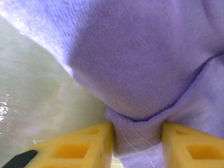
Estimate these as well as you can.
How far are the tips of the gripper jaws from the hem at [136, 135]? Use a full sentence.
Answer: Measured from the fingertips, the hem at [136, 135] is 1cm away.
